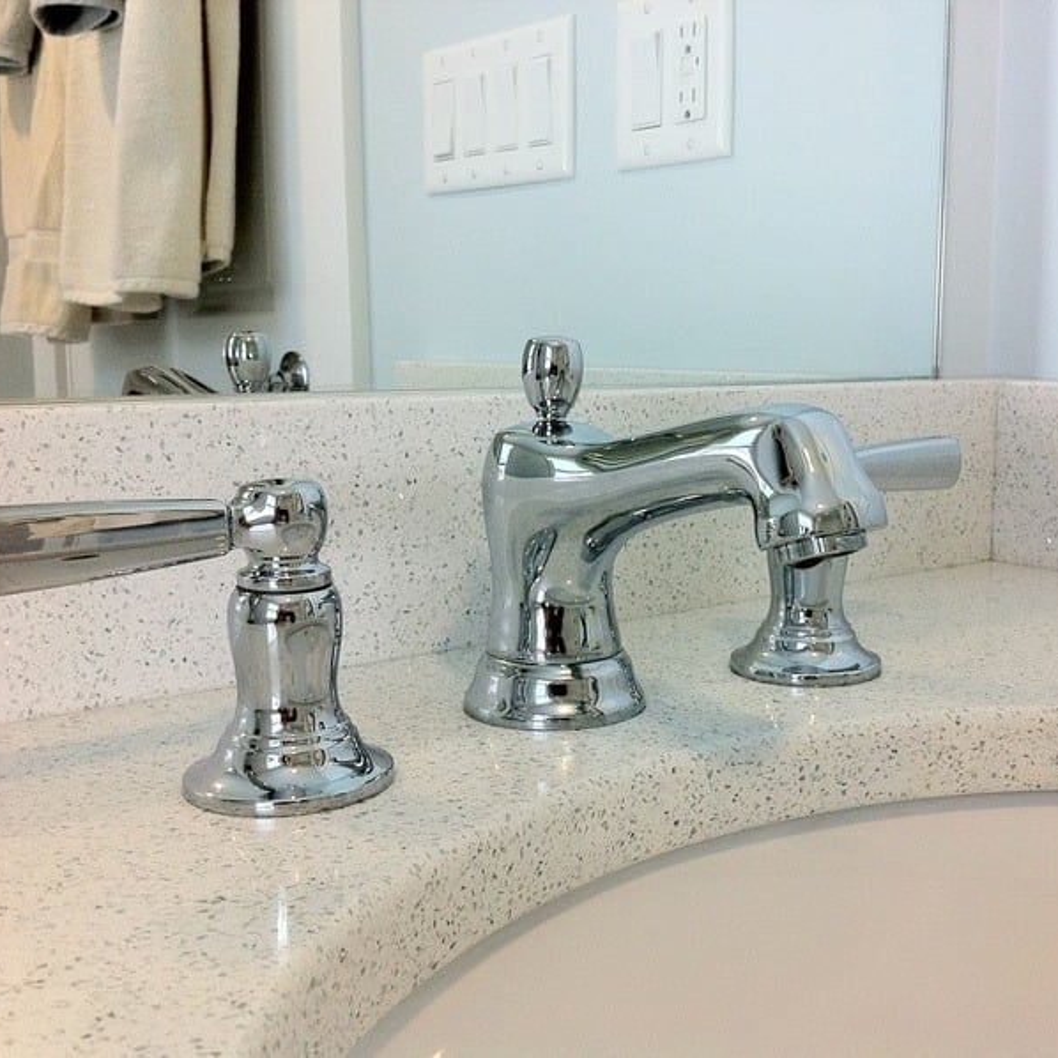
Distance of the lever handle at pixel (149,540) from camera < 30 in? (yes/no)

yes

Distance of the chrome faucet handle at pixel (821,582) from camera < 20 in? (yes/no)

no

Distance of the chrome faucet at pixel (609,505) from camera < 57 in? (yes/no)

yes

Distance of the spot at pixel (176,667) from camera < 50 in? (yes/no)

yes

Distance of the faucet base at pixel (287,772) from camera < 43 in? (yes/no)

yes

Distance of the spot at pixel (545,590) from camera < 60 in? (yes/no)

yes

